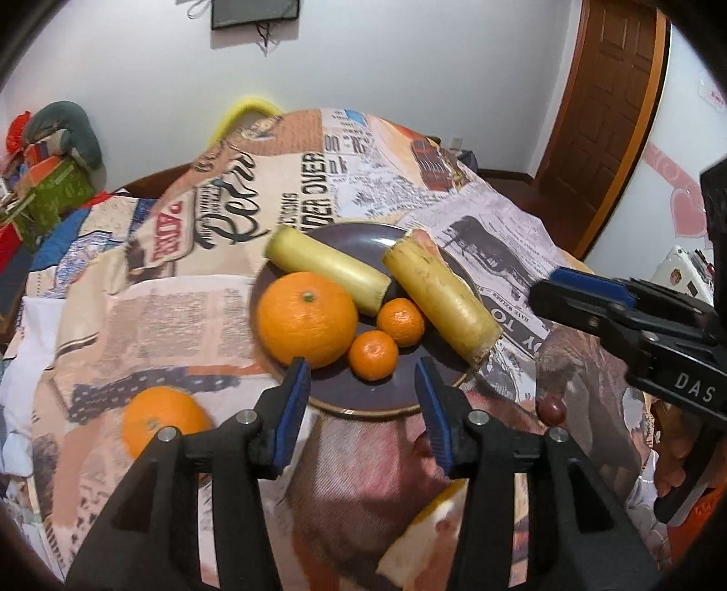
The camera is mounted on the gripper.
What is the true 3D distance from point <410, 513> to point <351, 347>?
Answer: around 11.7 cm
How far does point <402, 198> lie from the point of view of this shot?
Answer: around 37.2 cm
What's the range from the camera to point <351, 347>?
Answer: around 18.5 cm
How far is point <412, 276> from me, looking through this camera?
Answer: around 19.5 cm
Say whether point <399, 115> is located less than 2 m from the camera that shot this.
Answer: yes
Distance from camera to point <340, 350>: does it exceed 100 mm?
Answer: yes
